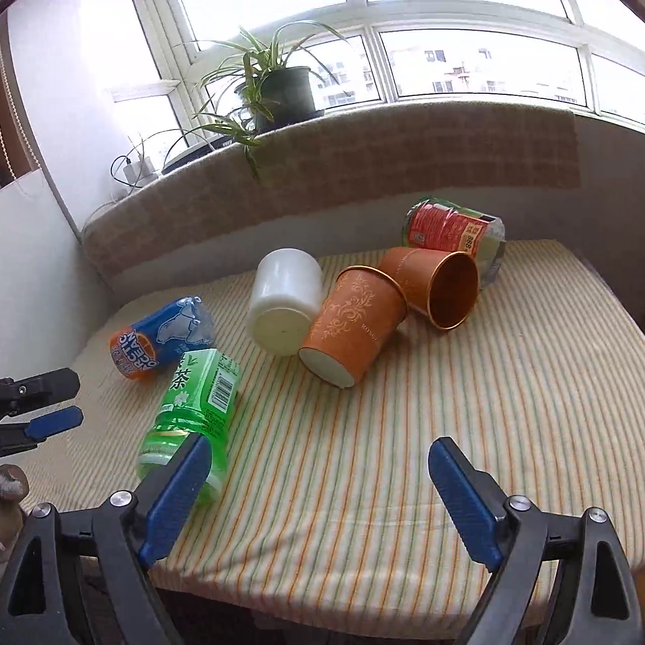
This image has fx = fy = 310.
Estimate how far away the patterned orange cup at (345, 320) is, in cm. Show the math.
True size ≈ 5.7 cm
Opposite edges: (322, 306), (383, 344)
Apparent size = √((383 - 322)² + (344 - 306)²) = 72 px
Depth = focal length · true size / apparent size = 310 · 5.7 / 72 = 24.5 cm
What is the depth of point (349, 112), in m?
0.33
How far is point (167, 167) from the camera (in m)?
0.63
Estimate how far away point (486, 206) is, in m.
0.38
